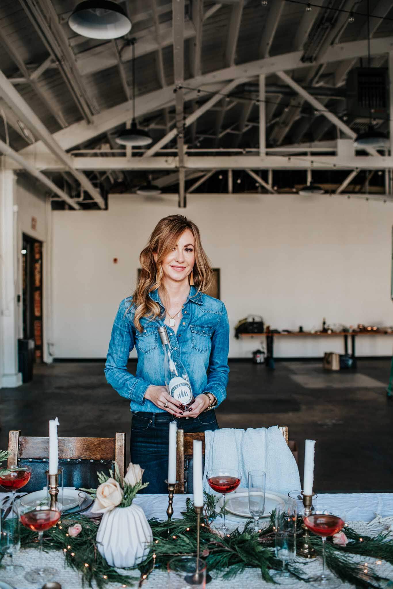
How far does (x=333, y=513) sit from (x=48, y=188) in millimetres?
10324

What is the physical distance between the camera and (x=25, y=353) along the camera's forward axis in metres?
8.27

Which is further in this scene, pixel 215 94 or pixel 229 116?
pixel 229 116

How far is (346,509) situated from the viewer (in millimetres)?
1564

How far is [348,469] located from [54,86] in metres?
5.89

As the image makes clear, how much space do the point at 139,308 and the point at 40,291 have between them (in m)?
9.48

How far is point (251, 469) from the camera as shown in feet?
5.86

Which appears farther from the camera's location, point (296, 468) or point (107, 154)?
point (107, 154)

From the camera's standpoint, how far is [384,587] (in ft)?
3.57

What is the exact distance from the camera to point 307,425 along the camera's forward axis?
18.3 feet

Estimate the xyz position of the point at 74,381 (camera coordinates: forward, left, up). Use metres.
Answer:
(8.67, 2.12, -1.50)

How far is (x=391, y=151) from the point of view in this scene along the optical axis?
8312mm

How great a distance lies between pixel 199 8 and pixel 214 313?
460cm

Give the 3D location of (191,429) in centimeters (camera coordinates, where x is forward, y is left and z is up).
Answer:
(203, 2, -55)

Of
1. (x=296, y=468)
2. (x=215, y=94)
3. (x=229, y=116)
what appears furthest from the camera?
(x=229, y=116)

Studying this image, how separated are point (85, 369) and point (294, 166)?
5.61 m

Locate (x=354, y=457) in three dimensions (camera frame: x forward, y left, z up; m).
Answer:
(4.47, -1.42, -1.46)

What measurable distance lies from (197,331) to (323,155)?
1149cm

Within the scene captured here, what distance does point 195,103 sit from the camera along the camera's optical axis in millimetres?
8938

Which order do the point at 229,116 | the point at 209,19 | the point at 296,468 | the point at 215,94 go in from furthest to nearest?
the point at 229,116 > the point at 215,94 > the point at 209,19 > the point at 296,468

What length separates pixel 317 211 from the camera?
451 inches

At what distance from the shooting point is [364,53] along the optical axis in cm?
708

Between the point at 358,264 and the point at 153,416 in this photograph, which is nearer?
the point at 153,416
